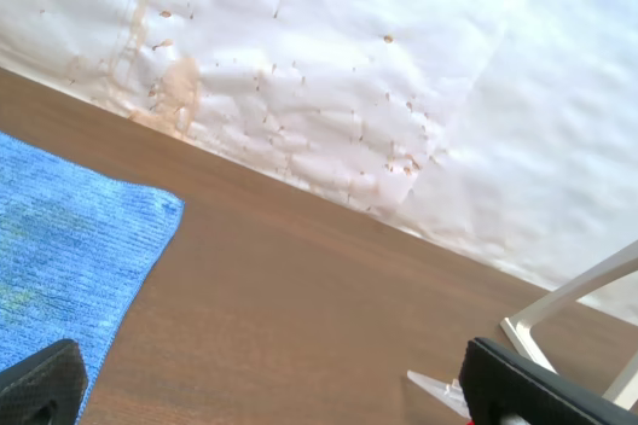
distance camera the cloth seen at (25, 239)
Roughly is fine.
31 cm
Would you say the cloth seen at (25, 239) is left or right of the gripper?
left
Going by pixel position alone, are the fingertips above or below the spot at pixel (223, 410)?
above
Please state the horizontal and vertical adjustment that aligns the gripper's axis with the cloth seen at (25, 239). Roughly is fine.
left: 20 cm; down: 8 cm
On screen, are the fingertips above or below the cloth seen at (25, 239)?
below
